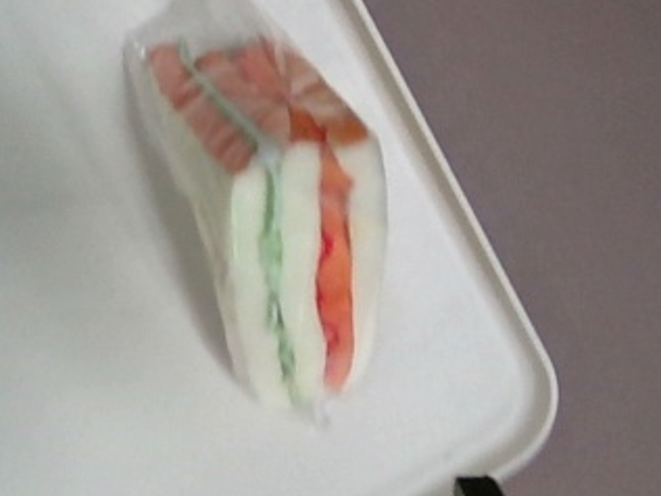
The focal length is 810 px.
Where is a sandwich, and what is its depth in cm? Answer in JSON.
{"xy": [284, 232], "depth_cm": 24.1}
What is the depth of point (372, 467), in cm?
33.9
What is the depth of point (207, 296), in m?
0.319
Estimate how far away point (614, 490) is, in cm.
36.1
